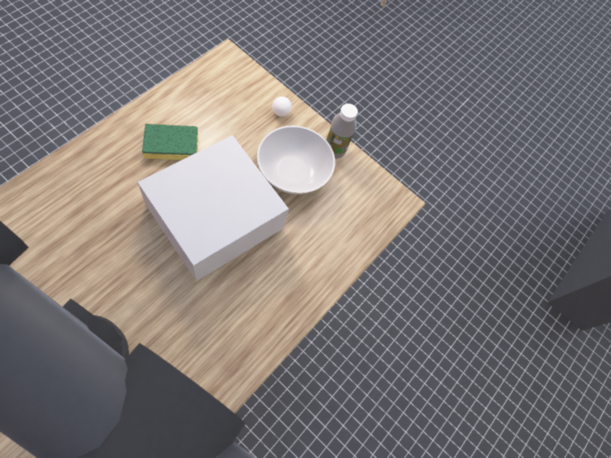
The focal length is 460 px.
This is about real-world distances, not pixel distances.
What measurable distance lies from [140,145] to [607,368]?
75.27 inches

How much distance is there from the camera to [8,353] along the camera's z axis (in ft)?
0.82

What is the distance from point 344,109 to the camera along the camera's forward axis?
844mm

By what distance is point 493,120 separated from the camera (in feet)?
7.39

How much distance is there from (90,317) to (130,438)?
1.323ft

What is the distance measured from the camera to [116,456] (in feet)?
0.85

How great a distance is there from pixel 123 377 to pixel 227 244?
46.8 centimetres

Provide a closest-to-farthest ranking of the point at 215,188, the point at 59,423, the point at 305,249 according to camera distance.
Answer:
the point at 59,423, the point at 215,188, the point at 305,249

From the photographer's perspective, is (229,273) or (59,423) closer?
(59,423)

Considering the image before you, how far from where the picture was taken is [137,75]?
6.688 feet

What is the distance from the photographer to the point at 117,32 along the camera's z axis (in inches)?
83.49

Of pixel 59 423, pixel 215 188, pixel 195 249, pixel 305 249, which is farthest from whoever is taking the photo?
pixel 305 249

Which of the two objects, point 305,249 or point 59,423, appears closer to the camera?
point 59,423

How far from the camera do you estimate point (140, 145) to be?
35.12 inches

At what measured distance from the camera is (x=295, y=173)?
915 millimetres

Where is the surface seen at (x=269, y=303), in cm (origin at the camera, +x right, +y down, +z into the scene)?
(-6.4, 13.0, 80.5)

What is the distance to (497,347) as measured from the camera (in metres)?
1.78

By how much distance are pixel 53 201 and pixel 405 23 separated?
2.16 m

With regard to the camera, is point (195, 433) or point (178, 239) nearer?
point (195, 433)

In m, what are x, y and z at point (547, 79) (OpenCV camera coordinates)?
(1.278, -0.794, 2.430)

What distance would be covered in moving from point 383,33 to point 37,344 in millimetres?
2442

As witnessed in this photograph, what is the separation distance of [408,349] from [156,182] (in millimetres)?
1261

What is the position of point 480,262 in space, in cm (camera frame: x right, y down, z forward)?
(73.0, 13.9, 192.2)
